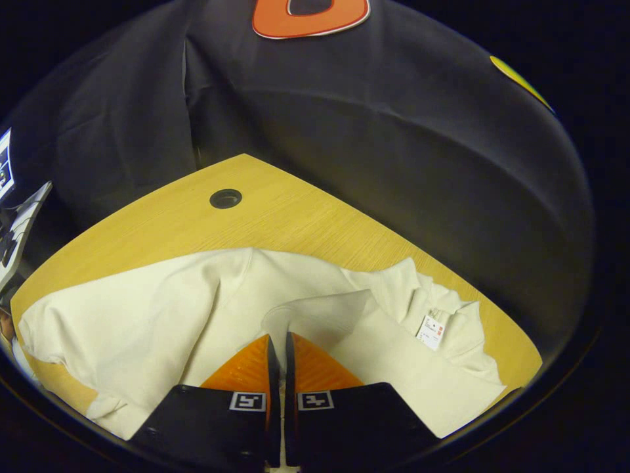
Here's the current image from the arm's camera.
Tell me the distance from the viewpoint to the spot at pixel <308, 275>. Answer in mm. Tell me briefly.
Around 231 millimeters.
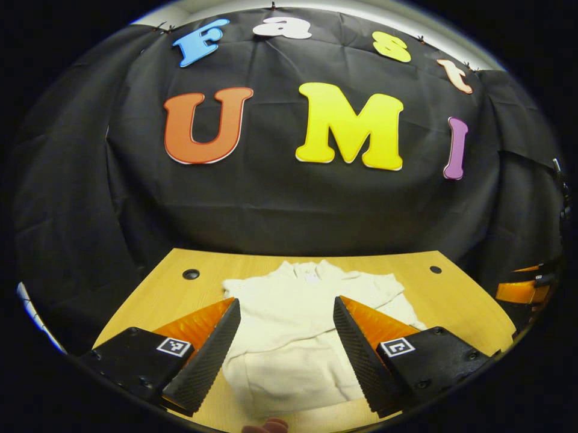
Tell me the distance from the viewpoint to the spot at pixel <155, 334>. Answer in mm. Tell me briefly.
Around 64 millimeters.
